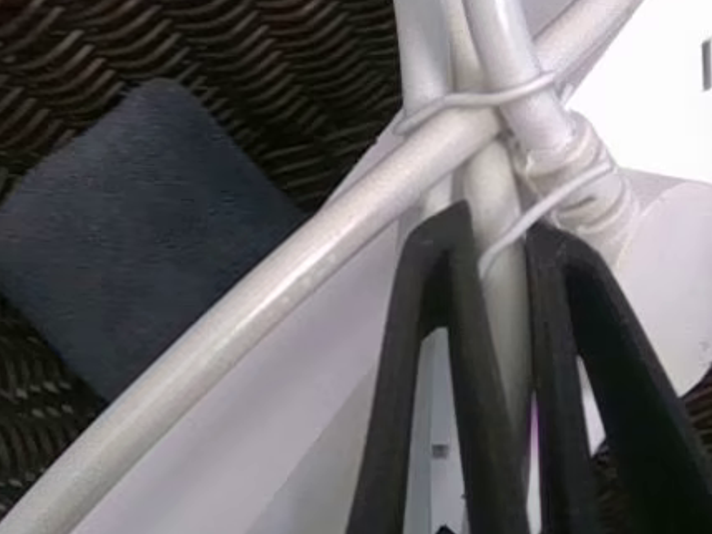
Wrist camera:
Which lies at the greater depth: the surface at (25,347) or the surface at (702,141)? The surface at (25,347), it's more distant.
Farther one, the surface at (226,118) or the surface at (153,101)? The surface at (226,118) is deeper.
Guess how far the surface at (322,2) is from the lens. Roughly 276 mm.
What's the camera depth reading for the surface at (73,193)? The depth is 254 mm.
